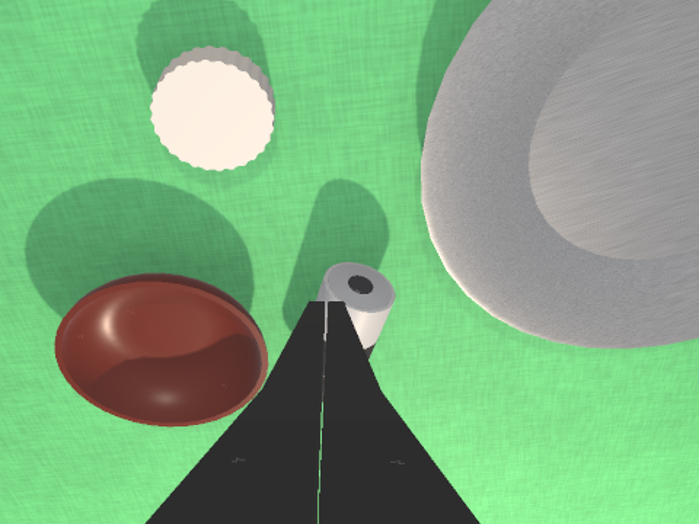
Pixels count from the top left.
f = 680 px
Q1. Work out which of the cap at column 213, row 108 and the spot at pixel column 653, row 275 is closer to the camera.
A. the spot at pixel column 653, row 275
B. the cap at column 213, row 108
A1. B

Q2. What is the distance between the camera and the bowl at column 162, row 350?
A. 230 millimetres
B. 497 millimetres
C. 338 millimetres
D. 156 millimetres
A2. C

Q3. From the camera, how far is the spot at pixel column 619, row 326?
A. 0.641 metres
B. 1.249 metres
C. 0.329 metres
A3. C

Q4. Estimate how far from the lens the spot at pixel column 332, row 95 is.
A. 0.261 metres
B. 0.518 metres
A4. A

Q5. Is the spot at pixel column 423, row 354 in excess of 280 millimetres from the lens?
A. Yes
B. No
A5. A

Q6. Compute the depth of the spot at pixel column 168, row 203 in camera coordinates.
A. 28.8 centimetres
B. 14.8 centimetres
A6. A

